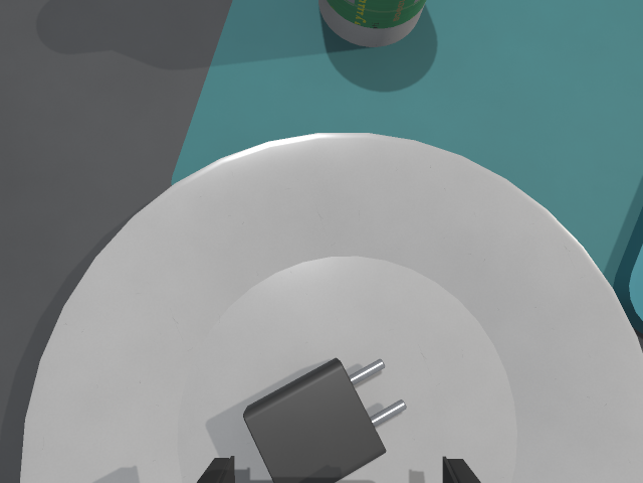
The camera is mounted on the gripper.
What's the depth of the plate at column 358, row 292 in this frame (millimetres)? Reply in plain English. The distance between the lens and the plate at column 358, row 292 is 203 millimetres.
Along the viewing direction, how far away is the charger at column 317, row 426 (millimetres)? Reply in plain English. The charger at column 317, row 426 has a depth from the camera of 173 millimetres.
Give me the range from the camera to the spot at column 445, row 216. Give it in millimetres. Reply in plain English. Looking through the camera, the spot at column 445, row 216 is about 204 millimetres away.
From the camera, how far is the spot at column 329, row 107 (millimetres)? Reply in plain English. The spot at column 329, row 107 appears at a camera distance of 223 millimetres.
